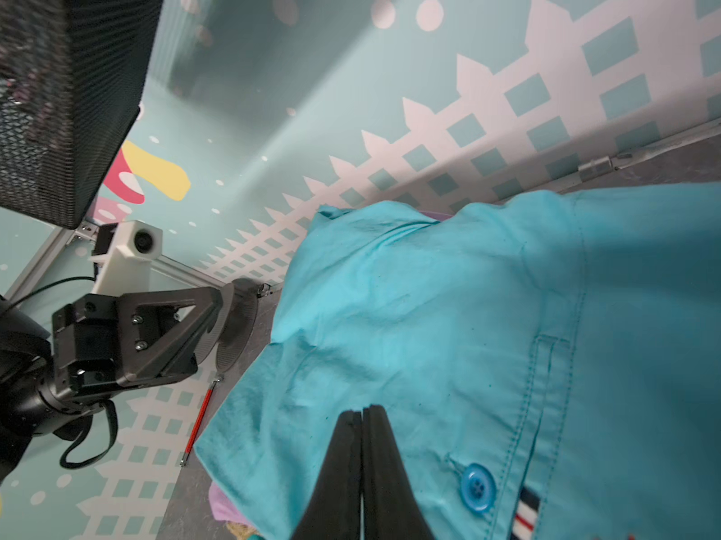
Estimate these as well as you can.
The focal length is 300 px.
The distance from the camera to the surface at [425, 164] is 37.0 centimetres.
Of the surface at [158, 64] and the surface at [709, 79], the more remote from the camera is the surface at [158, 64].
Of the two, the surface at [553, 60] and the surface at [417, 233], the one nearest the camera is the surface at [417, 233].
